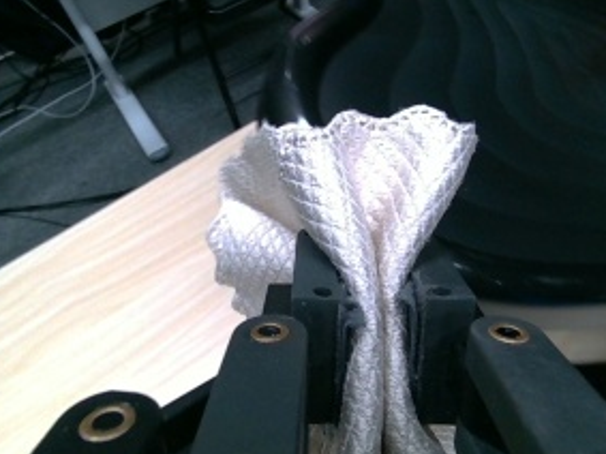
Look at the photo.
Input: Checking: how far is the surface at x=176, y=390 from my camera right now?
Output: 32.9 cm
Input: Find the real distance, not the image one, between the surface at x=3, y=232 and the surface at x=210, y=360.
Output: 131.3 cm
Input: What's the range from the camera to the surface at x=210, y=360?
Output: 33.9 cm
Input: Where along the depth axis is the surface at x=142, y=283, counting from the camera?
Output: 39.2 cm
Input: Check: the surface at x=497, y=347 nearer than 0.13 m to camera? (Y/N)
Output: Y
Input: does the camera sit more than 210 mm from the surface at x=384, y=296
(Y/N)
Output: N
